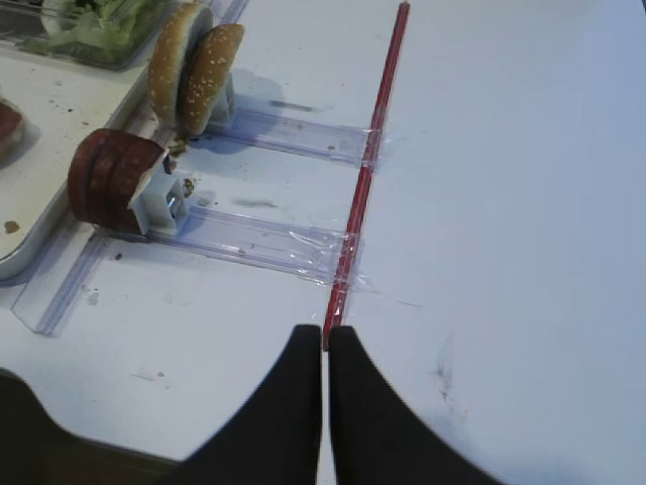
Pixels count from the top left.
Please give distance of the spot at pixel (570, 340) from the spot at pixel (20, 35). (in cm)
roughly 51.0 centimeters
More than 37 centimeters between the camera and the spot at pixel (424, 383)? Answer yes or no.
no
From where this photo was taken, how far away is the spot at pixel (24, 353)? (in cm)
Depth: 28.6 centimeters.
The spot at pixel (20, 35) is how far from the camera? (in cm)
Roughly 44.6 centimeters.
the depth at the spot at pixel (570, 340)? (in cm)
About 30.9 centimeters.
